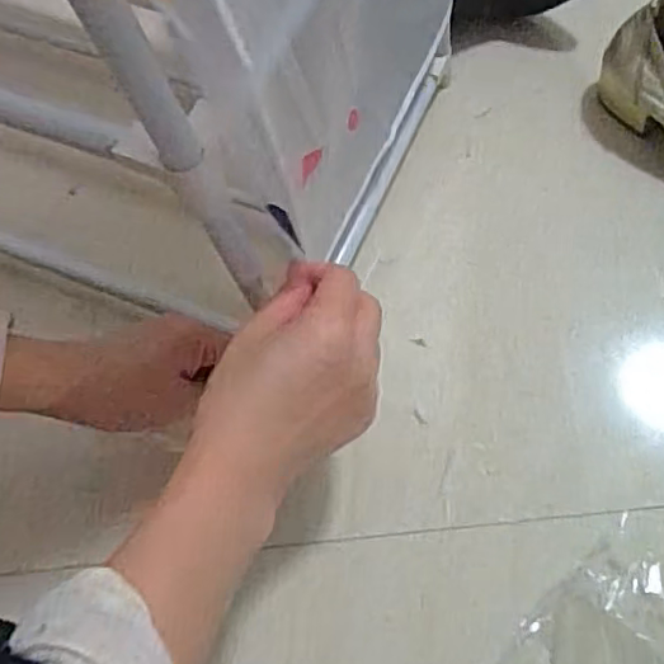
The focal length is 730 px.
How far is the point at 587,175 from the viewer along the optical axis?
54.8 cm

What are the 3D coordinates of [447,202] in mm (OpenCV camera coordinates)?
(93, -103, 558)

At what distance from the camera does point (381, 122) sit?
0.475m

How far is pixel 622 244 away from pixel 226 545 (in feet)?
1.195

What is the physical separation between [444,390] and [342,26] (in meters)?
0.254

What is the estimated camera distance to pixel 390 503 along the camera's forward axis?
0.485 meters

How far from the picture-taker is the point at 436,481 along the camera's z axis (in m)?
0.486

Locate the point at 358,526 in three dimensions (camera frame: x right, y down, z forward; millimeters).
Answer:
(21, 120, 484)

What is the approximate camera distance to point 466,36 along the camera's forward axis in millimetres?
602

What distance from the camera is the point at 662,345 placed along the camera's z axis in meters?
0.494

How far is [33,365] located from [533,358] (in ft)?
1.024

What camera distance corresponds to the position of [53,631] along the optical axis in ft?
0.876

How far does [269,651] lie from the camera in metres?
0.468

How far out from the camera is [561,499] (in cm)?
46.7

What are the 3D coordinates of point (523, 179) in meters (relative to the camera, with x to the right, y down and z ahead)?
(0.154, -0.122, 0.557)

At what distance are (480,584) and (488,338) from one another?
0.536 feet

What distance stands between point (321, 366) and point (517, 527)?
20.9 centimetres

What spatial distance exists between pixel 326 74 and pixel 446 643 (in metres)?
0.336
